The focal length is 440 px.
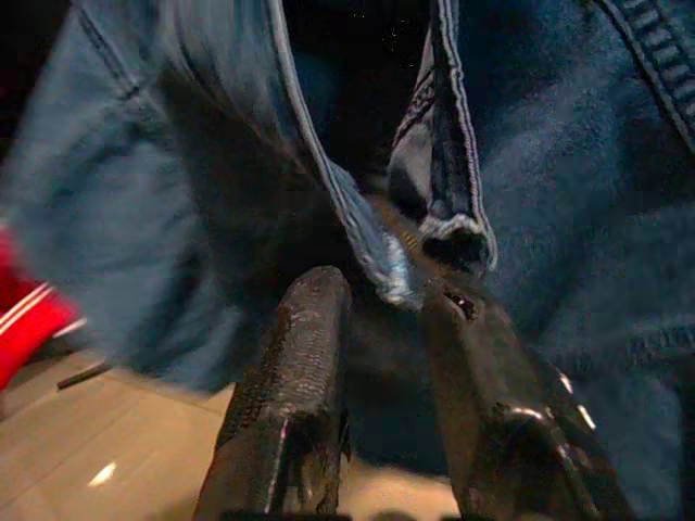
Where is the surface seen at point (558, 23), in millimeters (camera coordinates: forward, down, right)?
(130, -73, 64)

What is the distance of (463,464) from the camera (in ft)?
0.227

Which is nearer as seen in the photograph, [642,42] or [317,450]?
[317,450]

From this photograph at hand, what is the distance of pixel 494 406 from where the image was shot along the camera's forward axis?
0.060 meters

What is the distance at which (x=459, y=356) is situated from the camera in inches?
2.82

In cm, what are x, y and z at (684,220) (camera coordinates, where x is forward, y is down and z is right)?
(14.0, -1.5, 11.0)

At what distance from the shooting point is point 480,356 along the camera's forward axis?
0.221 feet

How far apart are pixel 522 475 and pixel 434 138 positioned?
8.3cm

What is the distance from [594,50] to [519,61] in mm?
22

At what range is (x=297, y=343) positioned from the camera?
0.221 feet

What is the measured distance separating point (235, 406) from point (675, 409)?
18.1cm

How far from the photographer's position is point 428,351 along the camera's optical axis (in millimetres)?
91

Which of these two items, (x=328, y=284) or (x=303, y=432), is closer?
(x=303, y=432)

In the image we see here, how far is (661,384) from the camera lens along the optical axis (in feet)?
0.539

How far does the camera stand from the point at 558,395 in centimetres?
6.2

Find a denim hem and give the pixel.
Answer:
(392, 267)

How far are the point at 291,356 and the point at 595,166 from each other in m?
0.126
